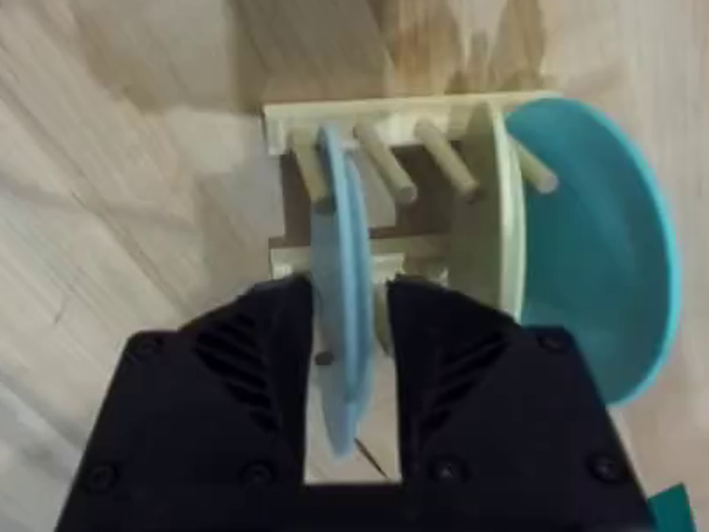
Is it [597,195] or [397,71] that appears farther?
[397,71]

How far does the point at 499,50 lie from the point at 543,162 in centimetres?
5.9

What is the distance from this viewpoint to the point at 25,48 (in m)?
0.226

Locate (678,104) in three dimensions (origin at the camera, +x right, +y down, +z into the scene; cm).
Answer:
(14.8, -7.4, 29.4)

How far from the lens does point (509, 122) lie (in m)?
0.243

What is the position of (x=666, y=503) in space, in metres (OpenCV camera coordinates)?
(0.225, 0.171, 0.471)

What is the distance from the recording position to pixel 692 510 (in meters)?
0.486

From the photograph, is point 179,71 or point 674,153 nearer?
point 179,71

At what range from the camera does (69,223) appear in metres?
0.264

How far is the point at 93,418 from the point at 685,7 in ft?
1.088

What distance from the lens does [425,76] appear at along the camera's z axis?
262 millimetres

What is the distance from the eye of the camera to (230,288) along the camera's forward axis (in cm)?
29.8

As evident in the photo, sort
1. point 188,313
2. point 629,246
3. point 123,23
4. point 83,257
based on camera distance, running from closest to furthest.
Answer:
1. point 629,246
2. point 123,23
3. point 83,257
4. point 188,313

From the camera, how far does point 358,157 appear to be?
271 millimetres

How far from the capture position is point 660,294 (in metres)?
0.199

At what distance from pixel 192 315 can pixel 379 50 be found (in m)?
0.147

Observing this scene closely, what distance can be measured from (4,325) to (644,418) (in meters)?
0.372

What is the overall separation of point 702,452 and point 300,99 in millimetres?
380

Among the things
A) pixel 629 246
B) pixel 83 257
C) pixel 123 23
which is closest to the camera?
pixel 629 246

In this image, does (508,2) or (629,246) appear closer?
(629,246)

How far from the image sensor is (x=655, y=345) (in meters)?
0.202

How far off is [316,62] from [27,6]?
0.341 feet

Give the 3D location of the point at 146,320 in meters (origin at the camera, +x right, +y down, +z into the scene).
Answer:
(-0.097, 0.025, 0.298)
